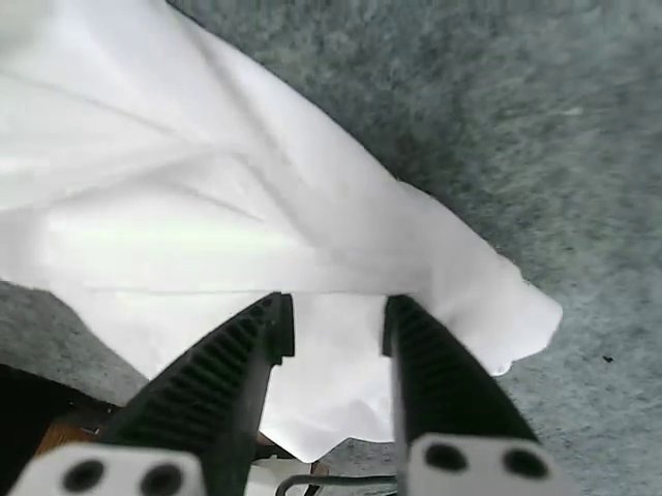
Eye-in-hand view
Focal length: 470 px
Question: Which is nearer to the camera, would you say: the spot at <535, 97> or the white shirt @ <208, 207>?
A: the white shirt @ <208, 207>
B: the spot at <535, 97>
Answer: B

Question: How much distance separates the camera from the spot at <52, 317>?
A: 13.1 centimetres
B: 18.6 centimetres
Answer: B

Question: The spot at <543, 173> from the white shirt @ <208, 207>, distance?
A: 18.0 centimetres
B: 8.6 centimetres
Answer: B

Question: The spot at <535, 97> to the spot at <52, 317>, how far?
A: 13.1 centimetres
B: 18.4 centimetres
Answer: B

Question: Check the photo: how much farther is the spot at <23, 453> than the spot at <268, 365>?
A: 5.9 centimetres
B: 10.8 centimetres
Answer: B

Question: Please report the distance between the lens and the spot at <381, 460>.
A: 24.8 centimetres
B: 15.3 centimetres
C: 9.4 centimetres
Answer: A

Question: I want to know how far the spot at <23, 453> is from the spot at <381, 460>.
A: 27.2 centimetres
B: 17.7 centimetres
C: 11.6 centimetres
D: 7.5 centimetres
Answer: B

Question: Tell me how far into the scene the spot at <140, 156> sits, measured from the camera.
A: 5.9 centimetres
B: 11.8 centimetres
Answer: B

